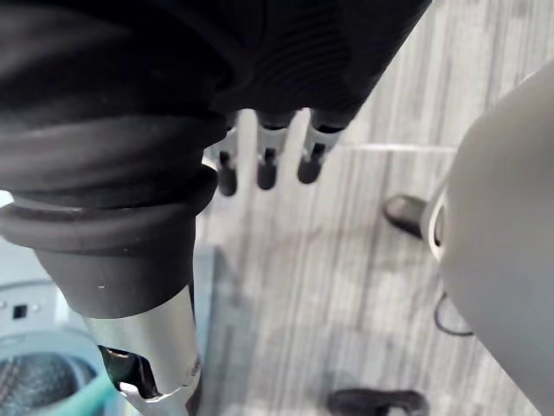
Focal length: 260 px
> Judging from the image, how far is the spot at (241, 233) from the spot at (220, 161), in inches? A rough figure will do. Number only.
21
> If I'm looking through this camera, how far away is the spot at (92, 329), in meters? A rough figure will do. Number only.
0.07
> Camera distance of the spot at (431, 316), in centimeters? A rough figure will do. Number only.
53
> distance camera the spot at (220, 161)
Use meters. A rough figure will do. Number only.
0.16
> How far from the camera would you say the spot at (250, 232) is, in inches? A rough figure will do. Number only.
26
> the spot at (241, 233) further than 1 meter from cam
No.
